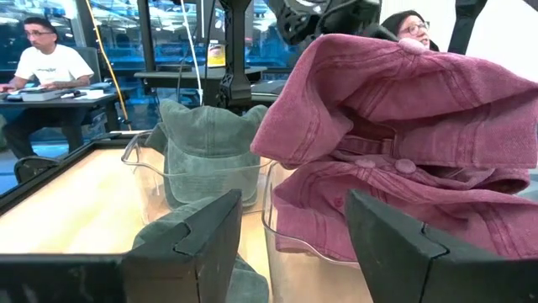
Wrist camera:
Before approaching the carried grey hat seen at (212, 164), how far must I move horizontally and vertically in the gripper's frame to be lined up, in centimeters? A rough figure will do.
Left by 10 centimeters, down by 11 centimeters.

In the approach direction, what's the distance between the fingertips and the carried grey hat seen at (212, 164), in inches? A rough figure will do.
12 inches.

